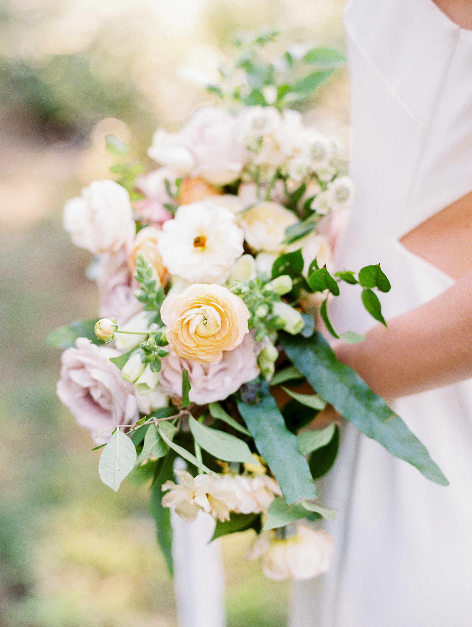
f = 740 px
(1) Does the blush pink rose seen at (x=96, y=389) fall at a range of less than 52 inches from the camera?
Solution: Yes.
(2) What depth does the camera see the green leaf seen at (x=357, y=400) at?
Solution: About 22 inches.
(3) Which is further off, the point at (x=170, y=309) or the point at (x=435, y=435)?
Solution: The point at (x=435, y=435).
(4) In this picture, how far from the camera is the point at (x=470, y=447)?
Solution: About 23 inches.
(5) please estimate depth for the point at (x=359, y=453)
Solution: About 25 inches.
